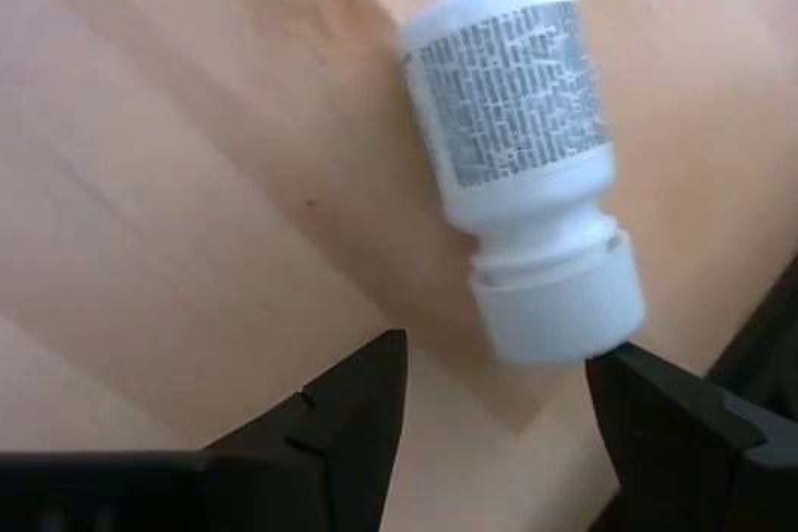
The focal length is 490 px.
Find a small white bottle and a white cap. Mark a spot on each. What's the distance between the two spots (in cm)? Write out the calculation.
Small white bottle: pixel (498, 73), depth ~ 7.9 cm
White cap: pixel (561, 320), depth ~ 8.8 cm
Difference across the image ~ 4.3 cm
Depth difference = 8.8 - 7.9 = 0.9 cm
Total distance = sqrt(difference across the image**2 + depth difference**2) = sqrt(4.3**2 + 0.9**2) = 4.4 cm
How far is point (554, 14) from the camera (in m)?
0.079
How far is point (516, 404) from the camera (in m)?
0.124
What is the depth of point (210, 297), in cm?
9.6
